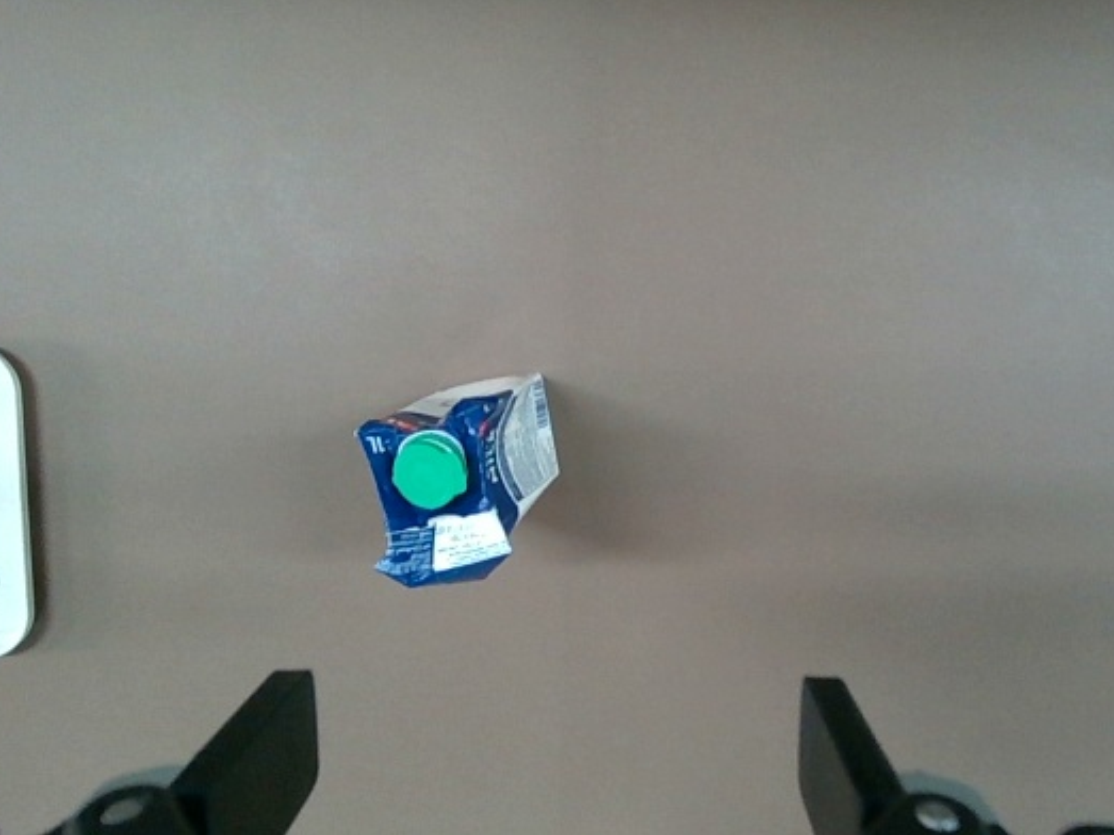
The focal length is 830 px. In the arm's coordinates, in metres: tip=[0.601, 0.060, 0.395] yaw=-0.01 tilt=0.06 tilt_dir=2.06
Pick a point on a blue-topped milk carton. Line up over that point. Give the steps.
Blue-topped milk carton: pixel (450, 476)
Spot straight below the gripper: (616, 450)
Error right in the picture ≈ -0.067 m
Error up in the picture ≈ 0.014 m (measured parallel to the ground, though from here the point appears below the landing spot)
Picture right, in the arm's axes = (cos(yaw), sin(yaw)) = (cos(-0.01), sin(-0.01)) = (1.000, -0.010)
Picture up, in the arm's axes = (-sin(yaw), cos(yaw)) = (0.010, 1.000)
Move = error right · picture right + error up · picture up = -0.067 · (1.000, -0.010) + 0.014 · (0.010, 1.000) = (-0.067, 0.015) m
Goal = tip + move = (0.601, 0.060) + (-0.067, 0.015) = (0.534, 0.075) m
Distance to move = √((-0.067)² + 0.015²) = 0.069 m
Lined up before the move (within 0.02 m)? 0.069 ≥ 0.02, so no
